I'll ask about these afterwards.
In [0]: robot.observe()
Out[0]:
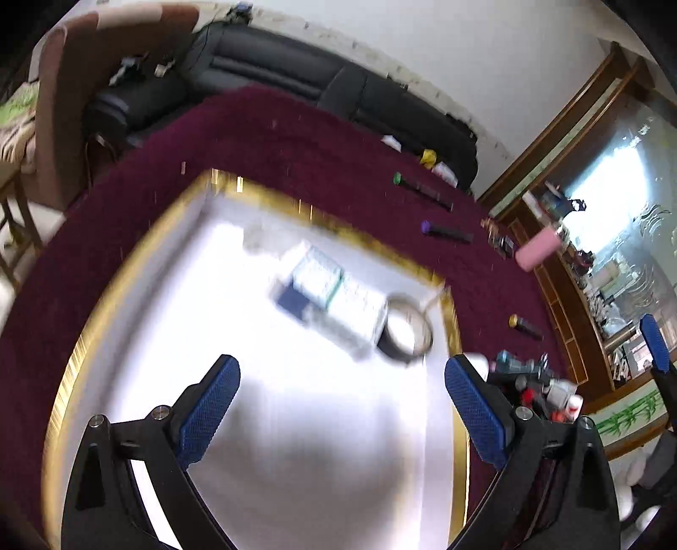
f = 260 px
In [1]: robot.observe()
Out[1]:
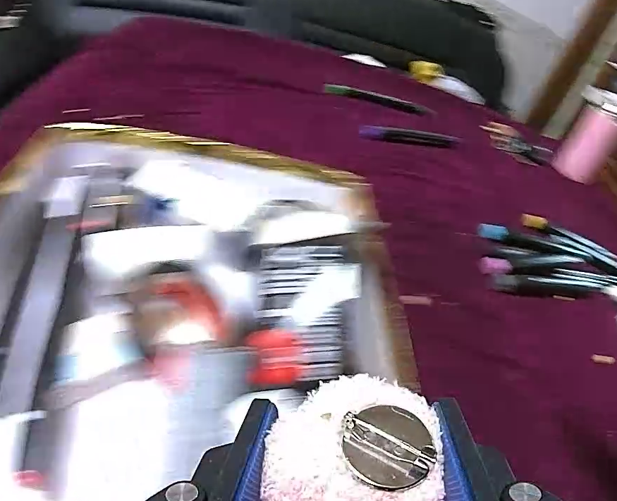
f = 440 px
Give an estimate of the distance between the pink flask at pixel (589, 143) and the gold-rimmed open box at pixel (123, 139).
~696 millimeters

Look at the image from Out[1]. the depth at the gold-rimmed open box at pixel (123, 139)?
277 millimeters from the camera.

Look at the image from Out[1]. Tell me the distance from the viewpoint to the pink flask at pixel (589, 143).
It's about 613 millimeters away.

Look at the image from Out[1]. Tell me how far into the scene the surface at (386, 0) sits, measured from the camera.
1364 millimeters.

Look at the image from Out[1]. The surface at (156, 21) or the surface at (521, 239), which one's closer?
The surface at (521, 239) is closer to the camera.

